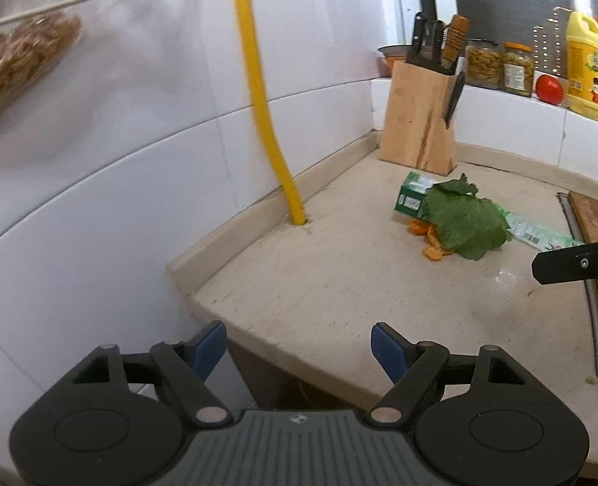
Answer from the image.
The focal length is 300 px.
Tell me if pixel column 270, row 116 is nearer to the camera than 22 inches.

Yes.

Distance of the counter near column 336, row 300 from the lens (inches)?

11.4 inches.

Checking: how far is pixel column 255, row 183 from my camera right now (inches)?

15.5 inches.

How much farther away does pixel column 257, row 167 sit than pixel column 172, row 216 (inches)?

3.5 inches.

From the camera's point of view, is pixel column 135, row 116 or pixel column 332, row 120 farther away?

Pixel column 332, row 120.

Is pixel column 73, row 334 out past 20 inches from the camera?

No.

